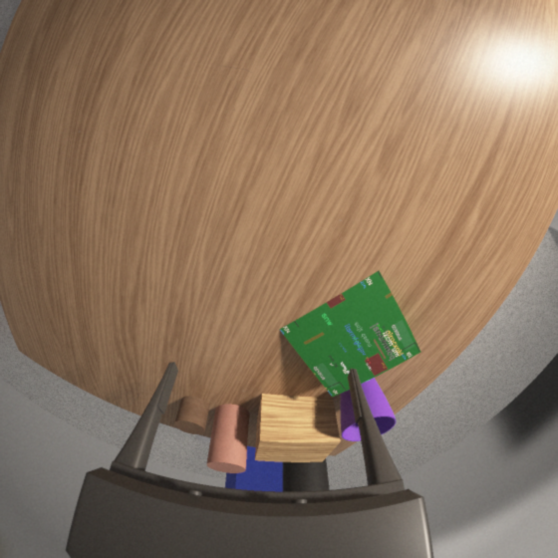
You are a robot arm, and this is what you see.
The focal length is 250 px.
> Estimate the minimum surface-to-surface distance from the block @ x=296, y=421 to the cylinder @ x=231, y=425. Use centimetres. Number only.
1.2
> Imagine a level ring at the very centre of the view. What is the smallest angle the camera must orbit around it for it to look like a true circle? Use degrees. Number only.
30
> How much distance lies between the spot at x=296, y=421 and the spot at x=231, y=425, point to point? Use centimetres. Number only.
8.4
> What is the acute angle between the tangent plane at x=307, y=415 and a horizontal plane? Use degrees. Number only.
90
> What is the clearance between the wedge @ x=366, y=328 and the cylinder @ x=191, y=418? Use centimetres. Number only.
16.3
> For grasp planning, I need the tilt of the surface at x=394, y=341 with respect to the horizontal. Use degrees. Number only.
16
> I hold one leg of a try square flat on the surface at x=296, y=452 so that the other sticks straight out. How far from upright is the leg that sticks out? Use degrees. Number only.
0
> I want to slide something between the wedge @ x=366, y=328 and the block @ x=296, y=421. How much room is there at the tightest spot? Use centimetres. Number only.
4.4
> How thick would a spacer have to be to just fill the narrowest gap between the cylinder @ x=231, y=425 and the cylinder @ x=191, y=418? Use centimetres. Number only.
0.9
